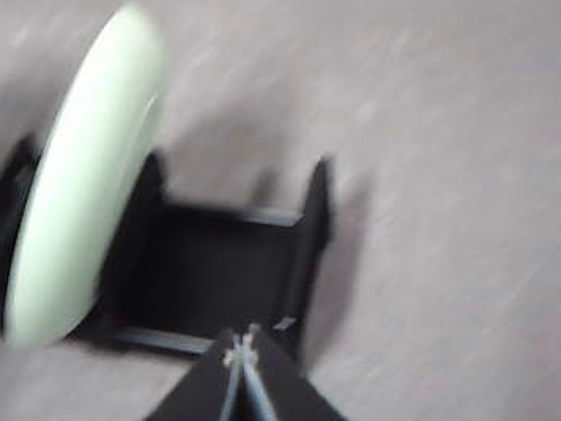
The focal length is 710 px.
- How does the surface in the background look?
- Greyish and faintly mottled
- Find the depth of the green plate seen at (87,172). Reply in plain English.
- The camera's distance to the green plate seen at (87,172) comes out to 32.0 cm.
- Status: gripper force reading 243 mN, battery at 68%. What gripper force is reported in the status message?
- 243 mN
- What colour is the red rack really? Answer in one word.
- Black
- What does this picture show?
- A blurry view from above of a pale green, plate-like object standing on edge in a black rack on a greyish surface, with the gripper at the bottom.
